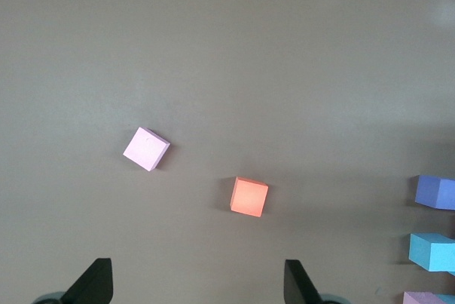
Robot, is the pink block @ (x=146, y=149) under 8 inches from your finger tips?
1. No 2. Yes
1
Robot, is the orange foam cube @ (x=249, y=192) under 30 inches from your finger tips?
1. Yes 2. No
1
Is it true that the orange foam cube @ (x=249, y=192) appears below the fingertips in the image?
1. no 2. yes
1
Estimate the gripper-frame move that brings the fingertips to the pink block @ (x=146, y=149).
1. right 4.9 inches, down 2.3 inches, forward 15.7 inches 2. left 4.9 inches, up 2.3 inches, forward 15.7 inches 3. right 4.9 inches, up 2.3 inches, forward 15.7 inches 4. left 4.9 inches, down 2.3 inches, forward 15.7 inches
2
